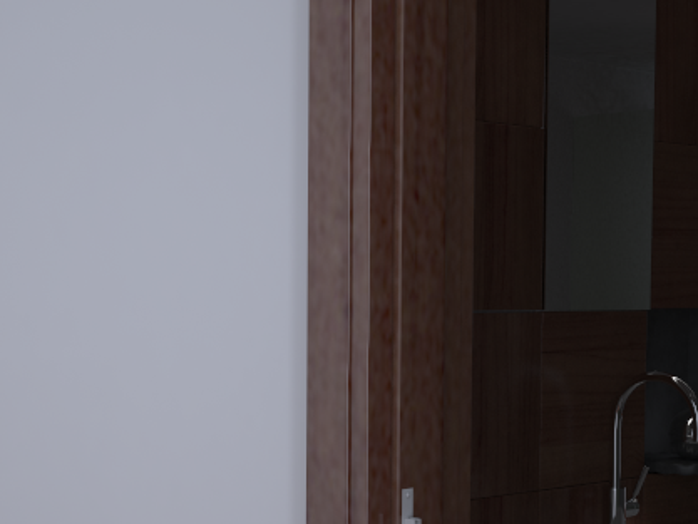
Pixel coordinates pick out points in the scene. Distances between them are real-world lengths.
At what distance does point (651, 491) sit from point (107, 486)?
56.2 inches

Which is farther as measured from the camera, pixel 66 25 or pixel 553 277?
pixel 553 277

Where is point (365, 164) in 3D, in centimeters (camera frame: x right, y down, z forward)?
(1, -9, 138)

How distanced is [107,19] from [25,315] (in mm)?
398

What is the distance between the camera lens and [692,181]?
9.73 ft

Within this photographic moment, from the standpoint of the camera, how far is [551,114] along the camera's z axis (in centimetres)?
265

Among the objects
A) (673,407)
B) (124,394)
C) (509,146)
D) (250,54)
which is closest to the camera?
(250,54)

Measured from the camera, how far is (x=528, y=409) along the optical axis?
2.61m

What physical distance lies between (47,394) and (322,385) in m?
0.57

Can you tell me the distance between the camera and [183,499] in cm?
165

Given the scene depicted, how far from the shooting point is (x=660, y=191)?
114 inches

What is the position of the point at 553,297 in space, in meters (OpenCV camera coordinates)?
(0.36, 0.06, 2.65)

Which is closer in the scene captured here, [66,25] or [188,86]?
[188,86]

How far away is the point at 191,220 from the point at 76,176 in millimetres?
237

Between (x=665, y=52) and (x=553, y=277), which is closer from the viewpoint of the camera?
(x=553, y=277)

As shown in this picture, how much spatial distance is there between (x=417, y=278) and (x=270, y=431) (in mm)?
259

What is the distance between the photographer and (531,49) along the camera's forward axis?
2.62 m

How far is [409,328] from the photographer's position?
54.9 inches

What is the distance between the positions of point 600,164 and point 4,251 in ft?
4.05

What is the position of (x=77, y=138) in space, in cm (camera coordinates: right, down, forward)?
(-33, -15, 181)

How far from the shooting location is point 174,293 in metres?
1.66

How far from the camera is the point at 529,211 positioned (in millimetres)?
2615

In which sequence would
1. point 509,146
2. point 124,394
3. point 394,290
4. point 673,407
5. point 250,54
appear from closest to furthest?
point 394,290 → point 250,54 → point 124,394 → point 509,146 → point 673,407
